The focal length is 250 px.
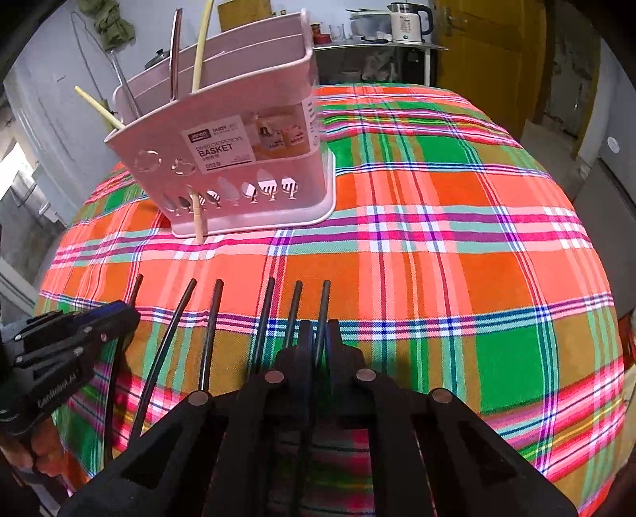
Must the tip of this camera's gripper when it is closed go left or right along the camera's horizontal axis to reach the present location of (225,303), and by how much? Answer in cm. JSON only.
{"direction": "left", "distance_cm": 5.8}

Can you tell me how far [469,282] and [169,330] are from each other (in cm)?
19.2

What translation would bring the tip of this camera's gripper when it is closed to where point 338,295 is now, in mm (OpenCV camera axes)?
(11, -21, 6)

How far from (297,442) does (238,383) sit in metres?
0.044

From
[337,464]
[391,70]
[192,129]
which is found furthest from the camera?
[391,70]

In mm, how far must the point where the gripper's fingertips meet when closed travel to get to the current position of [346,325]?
16

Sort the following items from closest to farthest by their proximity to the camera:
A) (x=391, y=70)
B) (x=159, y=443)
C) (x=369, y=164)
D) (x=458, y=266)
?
(x=159, y=443), (x=458, y=266), (x=369, y=164), (x=391, y=70)

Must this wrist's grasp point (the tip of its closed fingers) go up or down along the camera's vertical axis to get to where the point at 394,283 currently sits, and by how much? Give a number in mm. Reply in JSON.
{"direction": "up", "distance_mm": 27}

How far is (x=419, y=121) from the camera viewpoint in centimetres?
21.4

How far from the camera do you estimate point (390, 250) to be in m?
0.144

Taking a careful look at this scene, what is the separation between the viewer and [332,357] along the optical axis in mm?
89

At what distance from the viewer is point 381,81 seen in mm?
1115

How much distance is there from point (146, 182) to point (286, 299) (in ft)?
0.442

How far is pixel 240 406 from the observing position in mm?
63

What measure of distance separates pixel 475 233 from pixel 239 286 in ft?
0.523

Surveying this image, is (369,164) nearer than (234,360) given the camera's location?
No

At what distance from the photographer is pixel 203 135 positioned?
0.367ft

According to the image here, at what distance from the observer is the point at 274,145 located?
0.398 feet

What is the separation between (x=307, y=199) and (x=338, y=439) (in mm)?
144

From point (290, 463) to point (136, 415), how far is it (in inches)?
4.28

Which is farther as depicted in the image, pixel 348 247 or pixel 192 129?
pixel 348 247

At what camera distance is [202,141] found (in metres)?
0.116

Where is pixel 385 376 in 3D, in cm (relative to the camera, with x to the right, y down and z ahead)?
(2.4, 3.9, 7.8)

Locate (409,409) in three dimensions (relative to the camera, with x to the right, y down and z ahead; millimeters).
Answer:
(29, 44, 62)

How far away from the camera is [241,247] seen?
0.166 m

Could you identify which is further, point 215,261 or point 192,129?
point 215,261

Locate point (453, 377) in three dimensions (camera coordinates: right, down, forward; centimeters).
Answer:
(6.8, 5.4, 9.8)
